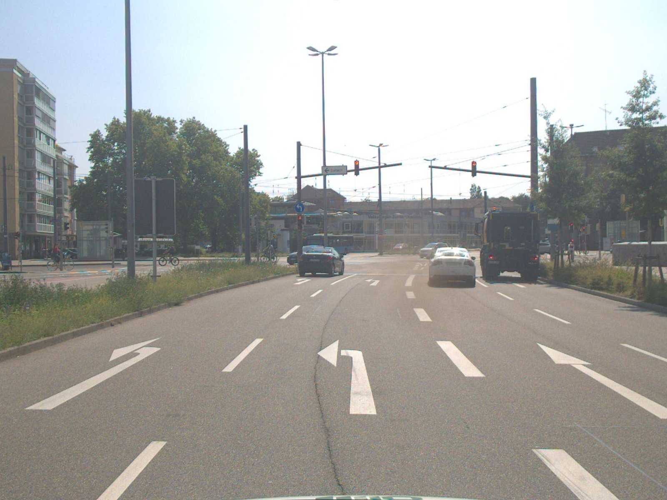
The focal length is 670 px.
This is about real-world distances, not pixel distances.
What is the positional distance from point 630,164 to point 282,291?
36.7ft

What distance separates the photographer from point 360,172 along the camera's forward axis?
129 feet

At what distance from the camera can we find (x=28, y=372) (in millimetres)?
7941

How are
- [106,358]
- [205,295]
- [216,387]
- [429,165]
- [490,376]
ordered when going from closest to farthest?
[216,387], [490,376], [106,358], [205,295], [429,165]

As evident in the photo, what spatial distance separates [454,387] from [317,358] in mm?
2392

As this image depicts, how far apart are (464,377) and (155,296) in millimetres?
9324

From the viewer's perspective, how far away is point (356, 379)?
309 inches

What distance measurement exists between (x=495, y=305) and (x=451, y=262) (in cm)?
793

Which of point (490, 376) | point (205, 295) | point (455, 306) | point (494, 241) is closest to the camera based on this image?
point (490, 376)

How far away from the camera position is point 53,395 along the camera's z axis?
22.5ft

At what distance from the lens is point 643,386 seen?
7625 millimetres

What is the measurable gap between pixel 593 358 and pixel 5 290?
9942 millimetres

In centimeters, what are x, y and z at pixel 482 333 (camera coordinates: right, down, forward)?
(268, 144, 1209)

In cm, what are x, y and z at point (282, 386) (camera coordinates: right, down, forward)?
(-56, 143, 741)

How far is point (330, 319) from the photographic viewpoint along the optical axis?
14208 millimetres

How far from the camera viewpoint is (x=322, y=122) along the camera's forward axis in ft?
154

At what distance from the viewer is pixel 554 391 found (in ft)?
23.9

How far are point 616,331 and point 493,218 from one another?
19.2 metres

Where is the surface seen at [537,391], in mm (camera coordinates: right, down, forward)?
(2195, 1457, 7271)

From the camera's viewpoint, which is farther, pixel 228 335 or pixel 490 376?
pixel 228 335

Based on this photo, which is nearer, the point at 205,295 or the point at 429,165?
the point at 205,295

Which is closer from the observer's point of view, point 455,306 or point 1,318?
point 1,318

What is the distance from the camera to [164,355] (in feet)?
30.8
